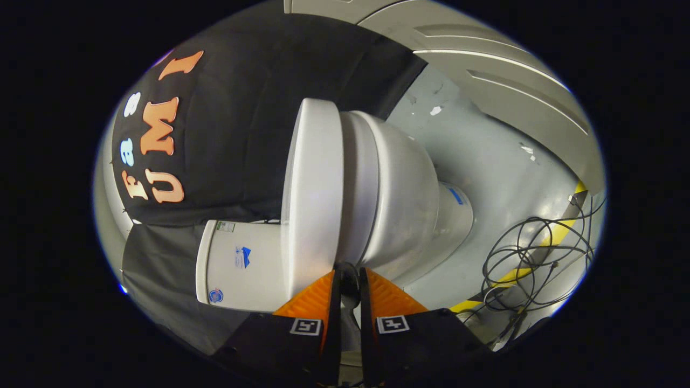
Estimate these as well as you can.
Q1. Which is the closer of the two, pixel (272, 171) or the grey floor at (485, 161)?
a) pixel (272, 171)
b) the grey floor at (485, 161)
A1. b

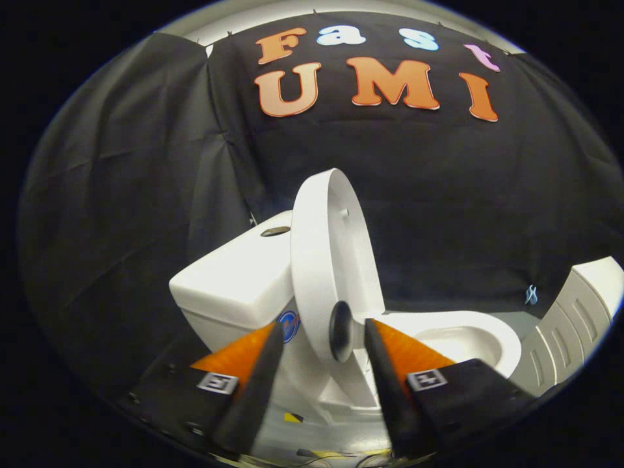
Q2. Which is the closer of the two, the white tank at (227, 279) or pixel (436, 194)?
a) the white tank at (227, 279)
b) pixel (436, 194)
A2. a

